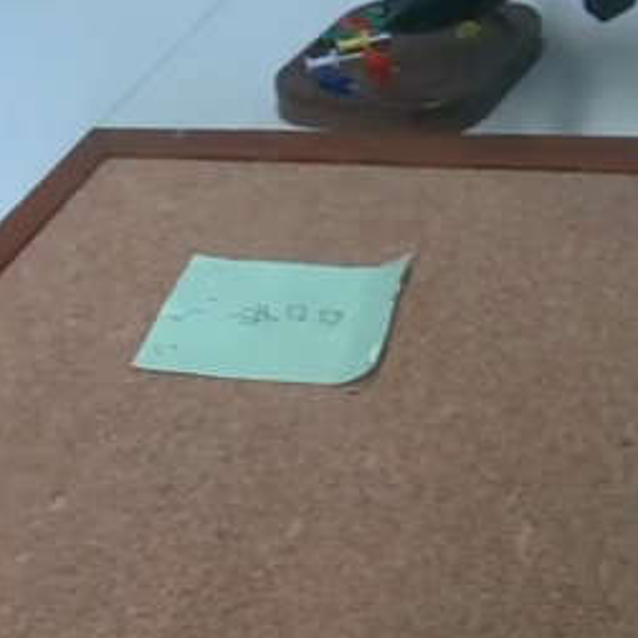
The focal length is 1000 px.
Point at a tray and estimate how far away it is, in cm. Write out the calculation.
Location: (439, 72)
Edges: (284, 65), (532, 65)
Size in pixels = 532 − 284 = 248 px
Real size ≈ 9.6 cm
Depth = focal length × real size ÷ size in pixels = 1000 × 9.6 ÷ 248 = 38.7 cm
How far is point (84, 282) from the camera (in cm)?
31.7
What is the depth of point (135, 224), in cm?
33.7
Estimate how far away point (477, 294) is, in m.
0.269
